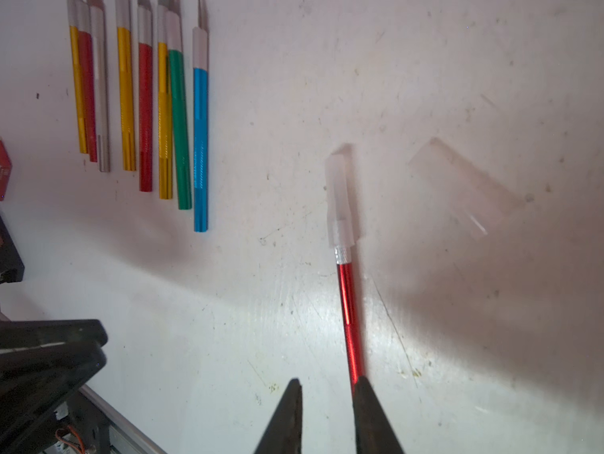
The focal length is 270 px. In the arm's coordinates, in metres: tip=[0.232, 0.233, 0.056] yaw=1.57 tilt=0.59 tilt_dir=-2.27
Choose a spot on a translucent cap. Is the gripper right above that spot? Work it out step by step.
Translucent cap: pixel (339, 210)
Where the gripper would land: (374, 337)
Error right in the image ~ -0.017 m
Error up in the image ~ 0.060 m
Image right, in the arm's axes = (cos(yaw), sin(yaw)) = (cos(1.57), sin(1.57)) = (0.001, 1.000)
Image up, in the arm's axes = (-sin(yaw), cos(yaw)) = (-1.000, 0.001)
Move = error right * image right + error up * image up = -0.017 * (0.001, 1.000) + 0.060 * (-1.000, 0.001) = (-0.060, -0.017) m
New position = tip + move = (0.232, 0.233) + (-0.060, -0.017) = (0.172, 0.216) m
Distance to move = sqrt((-0.060)**2 + (-0.017)**2) = 0.062 m
Lined up (within 0.02 m)? 0.062 >= 0.02, so no
